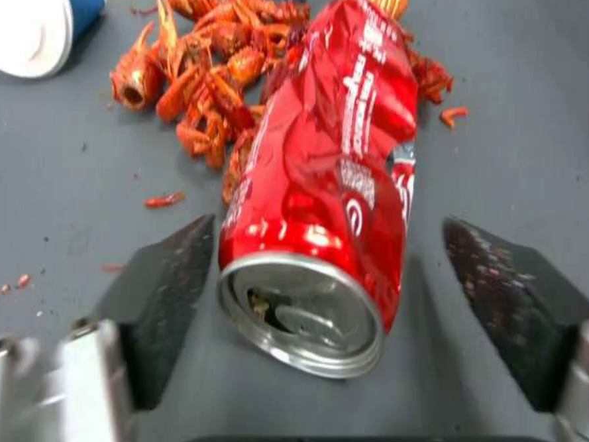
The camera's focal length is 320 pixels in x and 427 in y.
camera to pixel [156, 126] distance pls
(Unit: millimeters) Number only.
230
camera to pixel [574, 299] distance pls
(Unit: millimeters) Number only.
81
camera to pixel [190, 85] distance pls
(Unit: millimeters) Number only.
211
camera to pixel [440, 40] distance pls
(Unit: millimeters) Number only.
257
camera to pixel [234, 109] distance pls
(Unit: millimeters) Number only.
192
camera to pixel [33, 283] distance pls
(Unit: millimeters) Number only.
163
